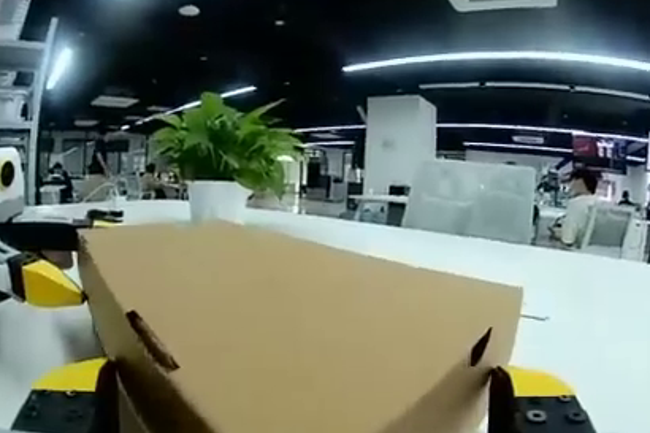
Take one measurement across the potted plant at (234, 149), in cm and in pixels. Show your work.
Actual span ~ 24.5 cm
Edge pixels: (183, 178), (274, 127)
Span in pixels = sqrt((274 - 183)**2 + (178 - 127)**2) = 104 px
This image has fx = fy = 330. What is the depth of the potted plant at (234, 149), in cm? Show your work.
Depth = focal length * actual span / span in pixels = 330 * 24.5 / 104 = 77.7 cm
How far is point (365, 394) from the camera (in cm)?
7.3
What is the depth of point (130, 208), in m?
1.170
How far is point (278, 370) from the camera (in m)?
0.083
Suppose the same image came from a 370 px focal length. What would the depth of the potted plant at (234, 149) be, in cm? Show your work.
Depth = focal length * actual span / span in pixels = 370 * 24.5 / 104 = 87.2 cm
